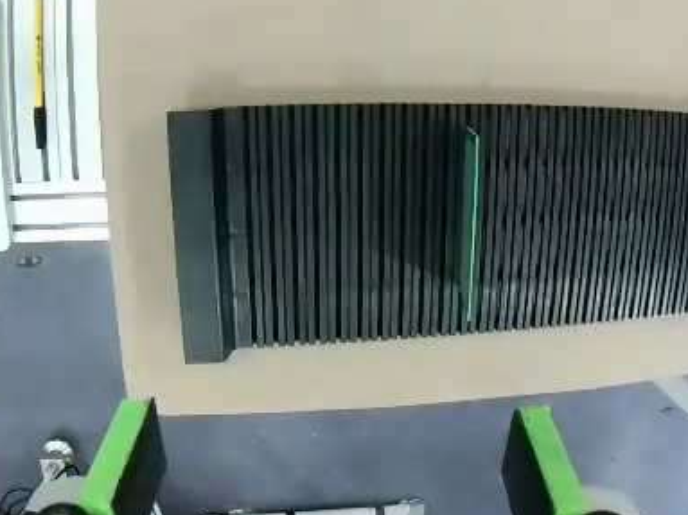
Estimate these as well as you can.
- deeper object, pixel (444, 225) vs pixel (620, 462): pixel (620, 462)
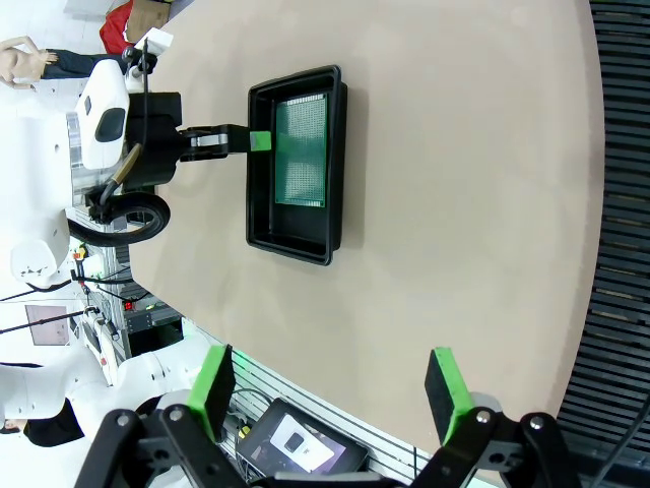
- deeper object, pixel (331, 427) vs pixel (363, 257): pixel (331, 427)
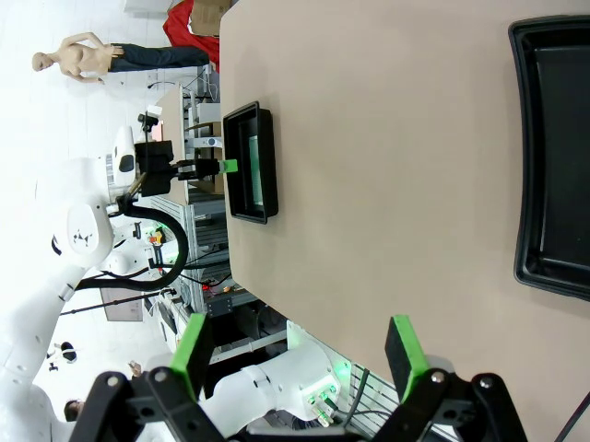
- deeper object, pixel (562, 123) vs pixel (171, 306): pixel (171, 306)
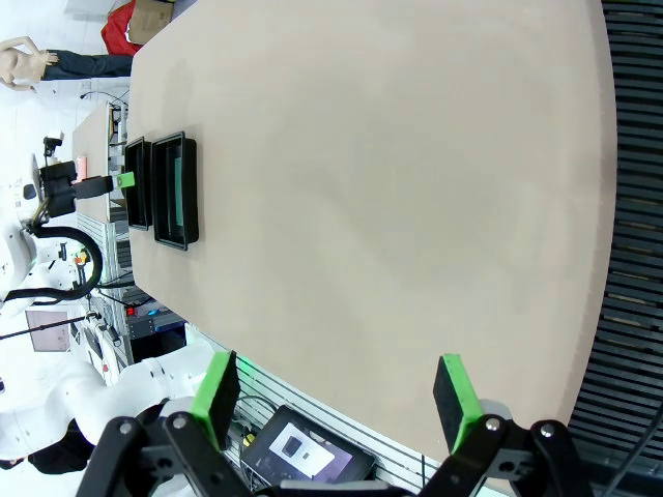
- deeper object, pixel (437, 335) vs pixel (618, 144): pixel (437, 335)
